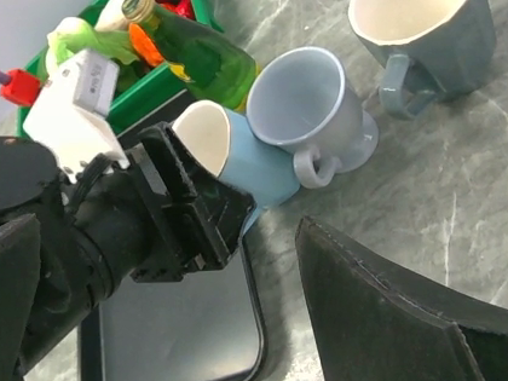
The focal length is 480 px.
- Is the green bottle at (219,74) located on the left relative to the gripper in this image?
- No
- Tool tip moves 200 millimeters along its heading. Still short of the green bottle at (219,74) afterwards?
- Yes
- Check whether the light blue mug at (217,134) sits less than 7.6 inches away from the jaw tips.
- No
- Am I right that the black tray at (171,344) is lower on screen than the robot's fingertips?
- Yes
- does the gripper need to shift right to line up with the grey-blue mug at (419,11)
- Yes
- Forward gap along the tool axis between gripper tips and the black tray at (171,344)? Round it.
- 9 centimeters
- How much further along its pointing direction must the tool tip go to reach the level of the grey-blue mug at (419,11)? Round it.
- 24 centimeters
